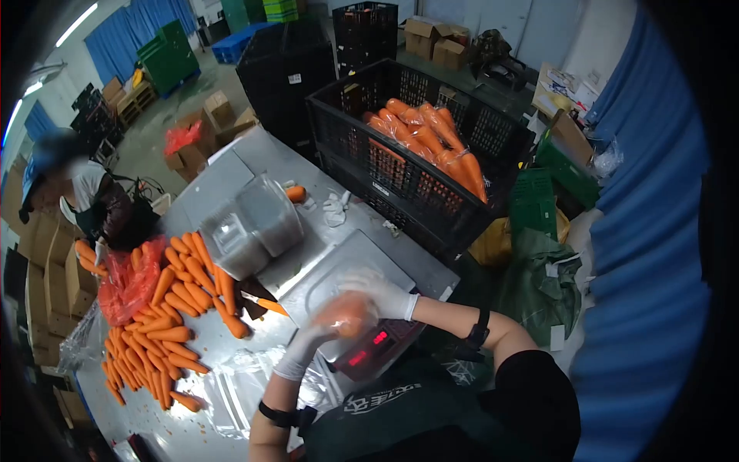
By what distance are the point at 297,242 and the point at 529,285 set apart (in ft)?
3.56

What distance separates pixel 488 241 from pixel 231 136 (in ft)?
7.07

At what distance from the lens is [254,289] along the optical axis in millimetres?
680

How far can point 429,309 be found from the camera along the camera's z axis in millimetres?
431

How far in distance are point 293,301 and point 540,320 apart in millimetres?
1081

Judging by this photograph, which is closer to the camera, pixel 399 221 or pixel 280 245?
pixel 280 245

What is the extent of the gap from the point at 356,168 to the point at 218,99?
2499 mm

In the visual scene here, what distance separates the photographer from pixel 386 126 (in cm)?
77.6

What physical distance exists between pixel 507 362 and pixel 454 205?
0.36m

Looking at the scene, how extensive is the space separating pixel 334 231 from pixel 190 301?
574 millimetres

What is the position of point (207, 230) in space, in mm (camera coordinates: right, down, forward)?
(-447, 7, 605)

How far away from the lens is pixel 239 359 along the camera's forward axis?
59.6 cm

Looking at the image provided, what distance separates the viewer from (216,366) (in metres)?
0.58

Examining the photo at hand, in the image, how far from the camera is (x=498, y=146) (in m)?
0.67

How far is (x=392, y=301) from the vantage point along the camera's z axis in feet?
1.47

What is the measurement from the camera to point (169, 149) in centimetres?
138.8

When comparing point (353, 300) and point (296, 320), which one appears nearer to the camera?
point (353, 300)

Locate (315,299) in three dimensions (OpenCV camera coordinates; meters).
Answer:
(-0.104, 0.182, 0.576)

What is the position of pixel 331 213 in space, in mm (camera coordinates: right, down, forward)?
(-83, -49, 779)

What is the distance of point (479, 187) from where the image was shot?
0.64 m

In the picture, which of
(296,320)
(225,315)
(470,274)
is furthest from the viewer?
(470,274)

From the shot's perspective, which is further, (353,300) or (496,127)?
(496,127)

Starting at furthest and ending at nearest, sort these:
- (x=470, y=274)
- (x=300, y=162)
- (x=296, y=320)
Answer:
(x=470, y=274) → (x=300, y=162) → (x=296, y=320)
